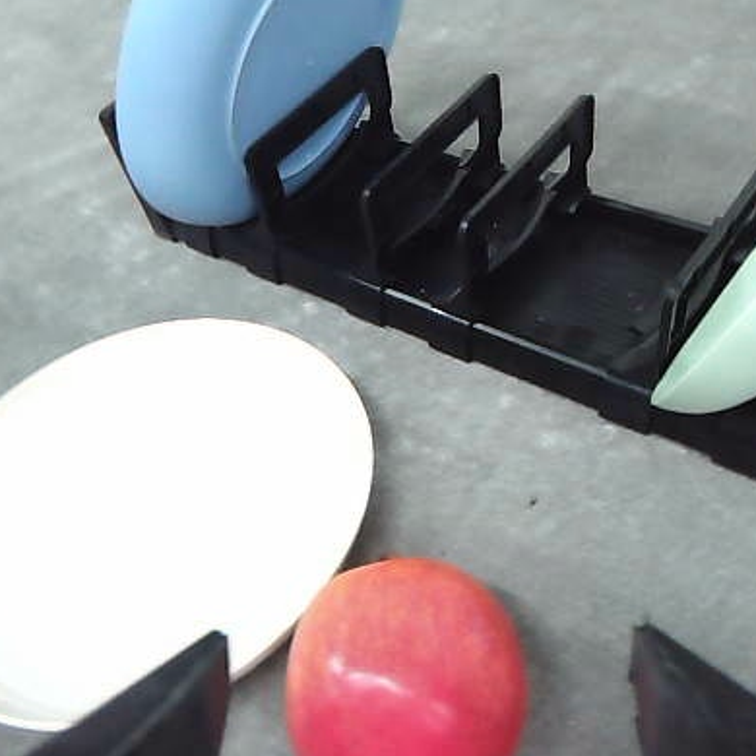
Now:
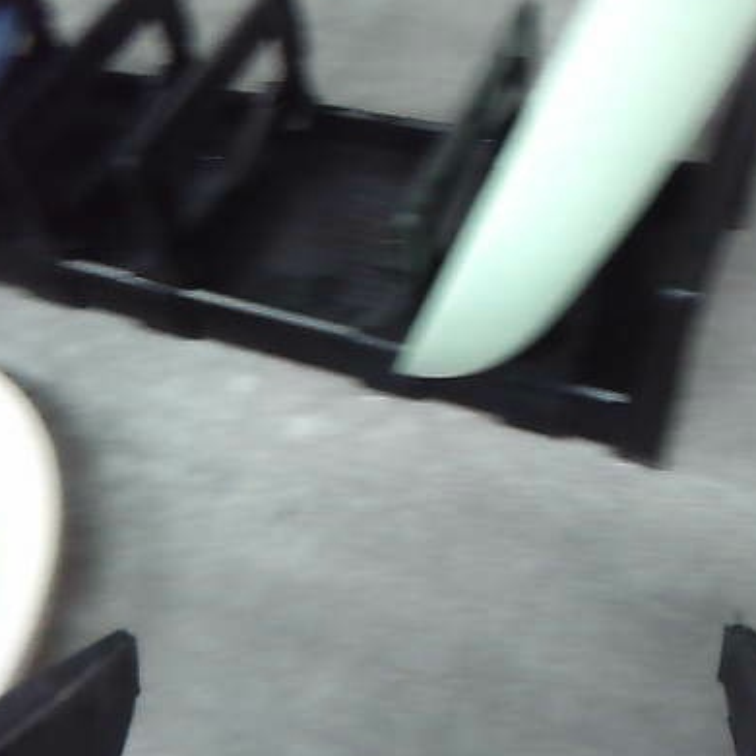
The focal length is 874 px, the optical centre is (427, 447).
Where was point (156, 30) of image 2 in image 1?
[475, 124]
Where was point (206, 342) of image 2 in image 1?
[477, 365]
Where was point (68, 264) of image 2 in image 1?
[385, 292]
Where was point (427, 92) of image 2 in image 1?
[676, 194]
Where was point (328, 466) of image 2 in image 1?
[567, 472]
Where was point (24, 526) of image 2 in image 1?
[330, 478]
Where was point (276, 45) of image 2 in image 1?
[569, 147]
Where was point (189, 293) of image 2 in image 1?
[474, 325]
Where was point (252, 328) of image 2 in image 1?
[520, 359]
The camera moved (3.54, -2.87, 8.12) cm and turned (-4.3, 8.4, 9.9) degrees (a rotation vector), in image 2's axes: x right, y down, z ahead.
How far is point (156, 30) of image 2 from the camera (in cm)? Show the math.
Same point in image 1: (475, 124)
Lens distortion: small
Corrected for the turn = (475, 124) rotated by (4.3, -8.4, -9.9) degrees = (282, 52)
Parallax in x = 282 - 156 = 126 px
Pixels from centre = 282 - 427 = -145 px
Depth = (focal length * move right - pixels from centre * move ahead) / parallax = (874 * 3.54 - (-145) * 8.12) / 126 = (3093.96 - (-1177.4)) / 126 = 4271.36 / 126 = 33.9 cm
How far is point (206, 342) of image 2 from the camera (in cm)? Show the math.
Same point in image 1: (477, 365)
Lens distortion: small
Corrected for the turn = (477, 365) rotated by (4.3, -8.4, -9.9) degrees = (328, 302)
Parallax in x = 328 - 206 = 122 px
Pixels from centre = 328 - 427 = -99 px
Depth = (focal length * move right - pixels from centre * move ahead) / parallax = (874 * 3.54 - (-99) * 8.12) / 122 = (3093.96 - (-803.88)) / 122 = 3897.84 / 122 = 31.9 cm
